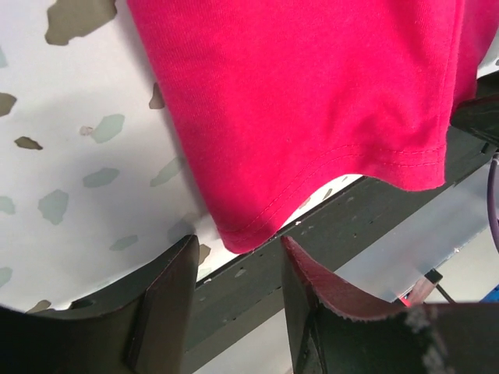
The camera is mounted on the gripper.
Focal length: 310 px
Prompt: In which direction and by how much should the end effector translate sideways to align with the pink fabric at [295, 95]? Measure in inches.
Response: 1.0 inches to the right

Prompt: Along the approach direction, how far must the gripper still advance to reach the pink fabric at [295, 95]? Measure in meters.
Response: 0.027 meters

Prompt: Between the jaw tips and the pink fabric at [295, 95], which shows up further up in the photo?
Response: the pink fabric at [295, 95]

